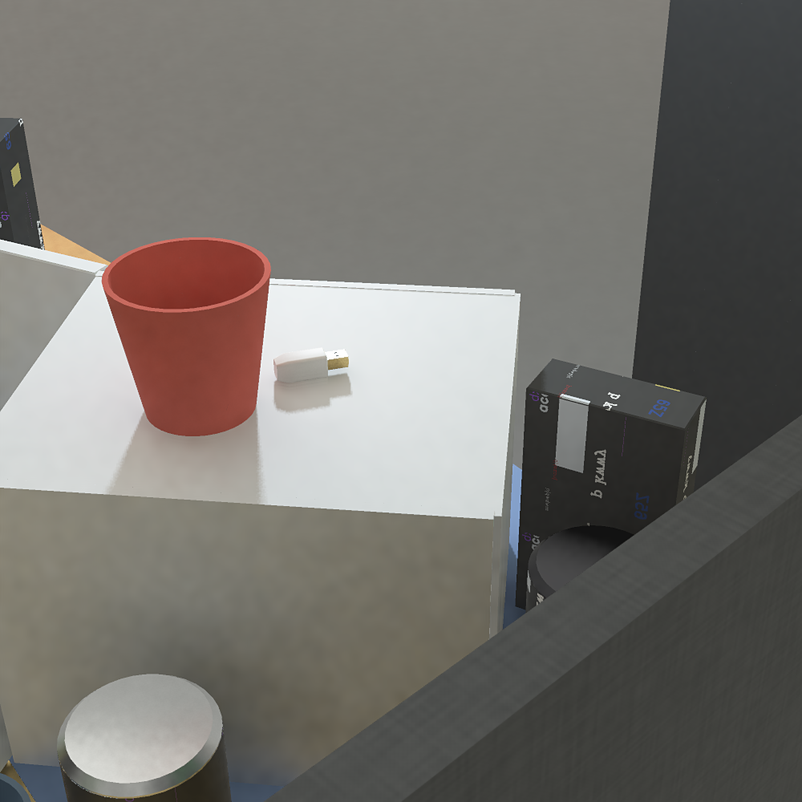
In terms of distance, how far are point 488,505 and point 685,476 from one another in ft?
0.574

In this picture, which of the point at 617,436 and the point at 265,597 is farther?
the point at 617,436

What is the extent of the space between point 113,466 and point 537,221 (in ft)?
9.560

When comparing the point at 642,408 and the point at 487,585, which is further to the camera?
the point at 642,408

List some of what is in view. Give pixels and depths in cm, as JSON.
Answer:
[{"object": "cup", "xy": [193, 346], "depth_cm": 60.3}]

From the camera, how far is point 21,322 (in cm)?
84.8

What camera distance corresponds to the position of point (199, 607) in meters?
0.629

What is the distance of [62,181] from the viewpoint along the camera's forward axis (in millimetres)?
3707

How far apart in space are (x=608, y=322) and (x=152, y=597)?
2.426 meters

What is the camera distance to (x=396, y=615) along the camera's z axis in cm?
61.7

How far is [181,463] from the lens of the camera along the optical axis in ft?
2.033

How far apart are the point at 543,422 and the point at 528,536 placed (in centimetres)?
8.4

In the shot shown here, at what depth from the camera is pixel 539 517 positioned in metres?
0.766

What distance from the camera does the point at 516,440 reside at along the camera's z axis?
2.555 metres

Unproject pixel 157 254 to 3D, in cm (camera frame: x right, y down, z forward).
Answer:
(-12.3, -7.4, 65.2)

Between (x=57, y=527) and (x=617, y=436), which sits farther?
(x=617, y=436)

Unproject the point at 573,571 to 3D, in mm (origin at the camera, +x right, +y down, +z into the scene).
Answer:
(90, 89, 670)

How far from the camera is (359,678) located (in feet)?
2.107
